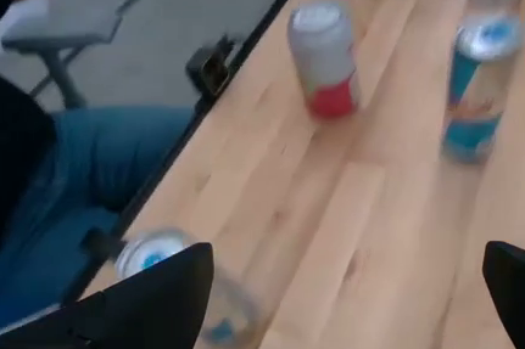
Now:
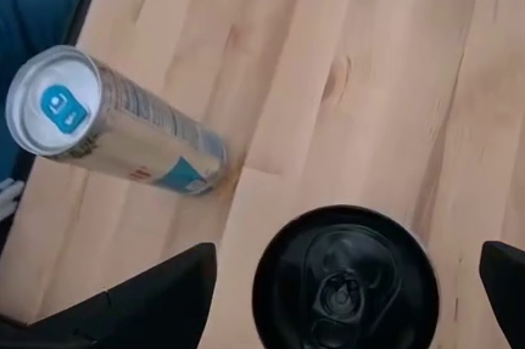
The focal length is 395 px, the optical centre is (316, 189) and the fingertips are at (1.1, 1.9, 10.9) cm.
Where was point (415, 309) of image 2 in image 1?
out of view
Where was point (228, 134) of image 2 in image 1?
[260, 297]
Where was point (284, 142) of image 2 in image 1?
[306, 312]
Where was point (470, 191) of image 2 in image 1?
out of view
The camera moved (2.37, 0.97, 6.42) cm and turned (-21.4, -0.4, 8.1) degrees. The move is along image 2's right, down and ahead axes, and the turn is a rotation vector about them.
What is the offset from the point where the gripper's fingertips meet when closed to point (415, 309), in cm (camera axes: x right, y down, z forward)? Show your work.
In image 1: out of view, so can't triangulate
Estimated depth ≈ 11.3 cm
Right of the camera = (x − centre x) × depth / focal length = (415 − 316) × 11.3 / 395 = 2.8 cm
Down from the camera = (y − centre y) × depth / focal length = (309 − 189) × 11.3 / 395 = 3.4 cm
Offset = (right, down, depth) − fingertips = (2.8, 3.4, 11.3) − (1.1, 1.9, 10.9) = (1.7, 1.5, 0.4) cm
Between the fingers? maybe
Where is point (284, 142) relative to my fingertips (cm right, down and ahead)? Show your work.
In image 1: (306, 312)
Lens distortion: small
With the camera's turn undone = (306, 312) rotated by (21.4, 0.4, -8.1) degrees = (316, 161)
Disparity in x = 316 − 284 = 32 px
Pixels from centre = 316 − 316 = 0 px
Depth = (focal length × move right − pixels from centre × move ahead) / disparity = (395 × 2.37 − 0 × 6.42) / 32 = (936.15 − 0) / 32 = 936.15 / 32 = 29.3 cm
Right of the camera = (x − centre x) × depth / focal length = (284 − 316) × 29.3 / 395 = -2.4 cm
Down from the camera = (y − centre y) × depth / focal length = (142 − 189) × 29.3 / 395 = -3.5 cm
Offset = (right, down, depth) − fingertips = (-2.4, -3.5, 29.3) − (1.1, 1.9, 10.9) = (-3.5, -5.4, 18.4) cm
Between the fingers? no
